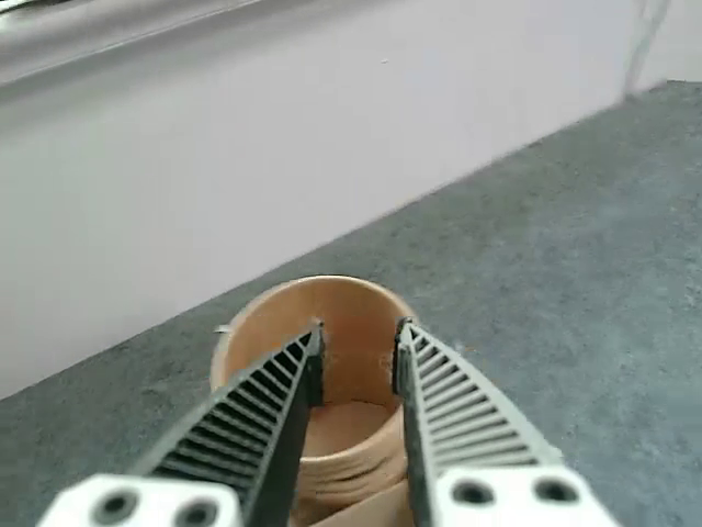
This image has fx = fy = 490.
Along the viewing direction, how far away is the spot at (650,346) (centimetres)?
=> From the viewpoint of this photo, the spot at (650,346) is 36.0 centimetres away.
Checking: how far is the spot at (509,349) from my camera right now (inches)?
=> The spot at (509,349) has a depth from the camera of 15.0 inches.
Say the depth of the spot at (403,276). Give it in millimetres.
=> The distance from the camera to the spot at (403,276) is 464 millimetres.
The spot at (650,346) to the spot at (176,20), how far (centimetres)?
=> The distance from the spot at (650,346) to the spot at (176,20) is 40.3 centimetres.
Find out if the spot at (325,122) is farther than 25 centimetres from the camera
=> Yep
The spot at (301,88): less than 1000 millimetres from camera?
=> Yep
